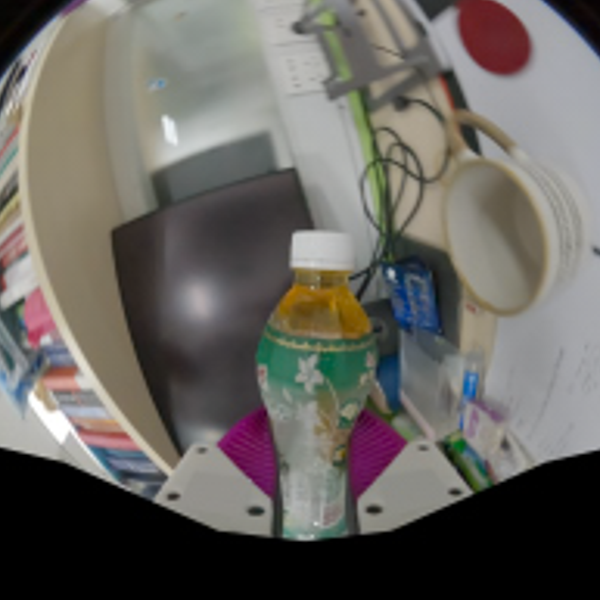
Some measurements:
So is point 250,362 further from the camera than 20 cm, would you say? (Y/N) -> Y.
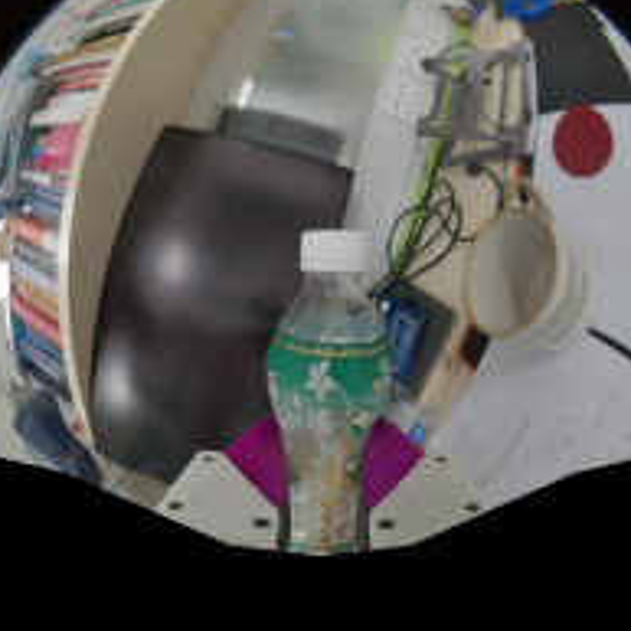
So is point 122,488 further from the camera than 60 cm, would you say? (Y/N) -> N.
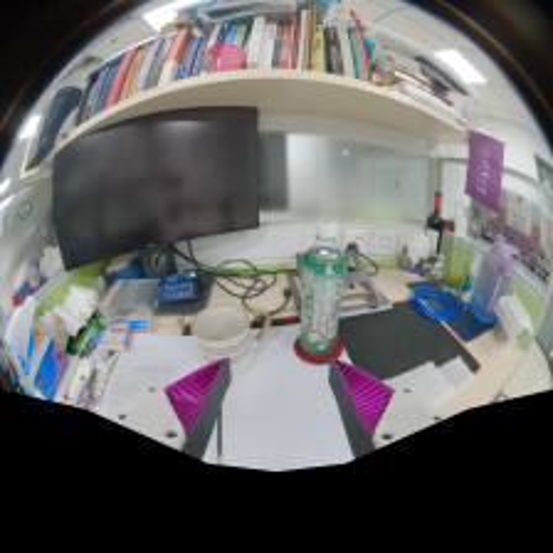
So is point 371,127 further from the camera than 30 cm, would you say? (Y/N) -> Y.
